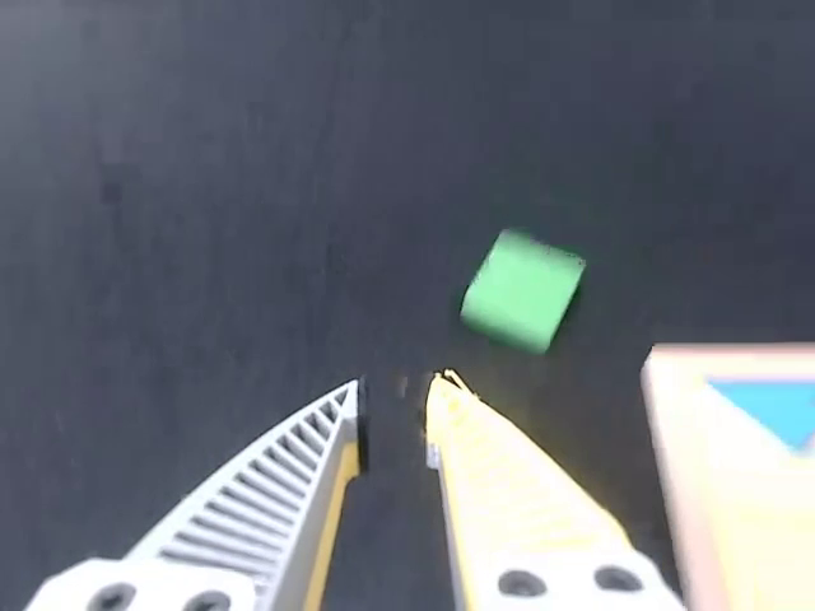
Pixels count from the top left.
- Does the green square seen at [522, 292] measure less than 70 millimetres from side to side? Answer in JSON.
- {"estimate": true}
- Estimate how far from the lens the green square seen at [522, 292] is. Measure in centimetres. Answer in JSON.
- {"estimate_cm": 21.6}
